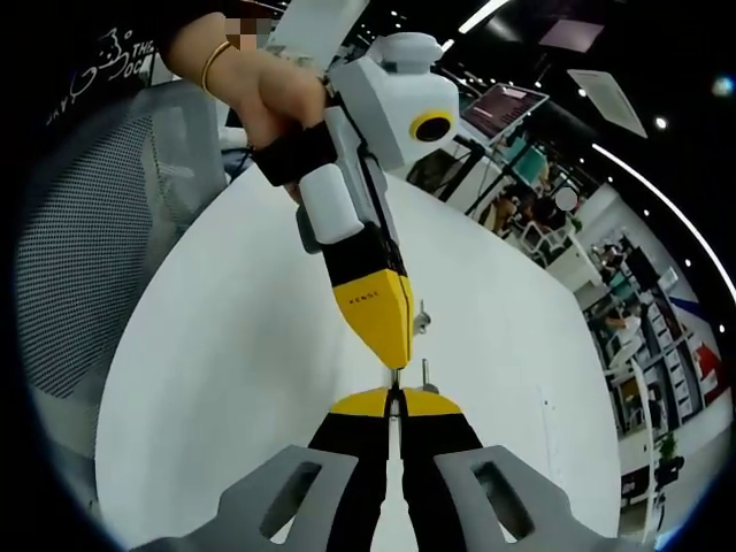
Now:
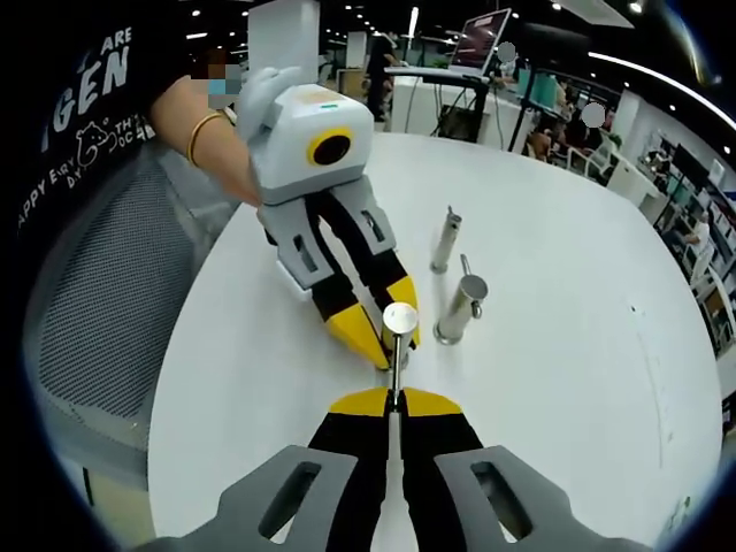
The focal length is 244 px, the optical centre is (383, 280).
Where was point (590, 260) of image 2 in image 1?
[520, 352]
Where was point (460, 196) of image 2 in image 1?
[425, 266]
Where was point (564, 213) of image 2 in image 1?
[509, 301]
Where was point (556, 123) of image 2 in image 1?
[526, 193]
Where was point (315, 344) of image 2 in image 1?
[272, 396]
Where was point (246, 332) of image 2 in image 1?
[202, 366]
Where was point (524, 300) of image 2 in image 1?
[456, 385]
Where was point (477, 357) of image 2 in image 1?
hidden
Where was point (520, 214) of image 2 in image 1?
[471, 297]
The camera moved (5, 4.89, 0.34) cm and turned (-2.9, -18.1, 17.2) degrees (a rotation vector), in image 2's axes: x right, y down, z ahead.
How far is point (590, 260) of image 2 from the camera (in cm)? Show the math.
Match in image 1: (520, 352)
Lens distortion: too large to triangulate
Depth ≈ 27.1 cm
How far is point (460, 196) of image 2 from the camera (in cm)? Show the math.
Match in image 1: (425, 266)
Lens distortion: too large to triangulate
Depth ≈ 33.1 cm
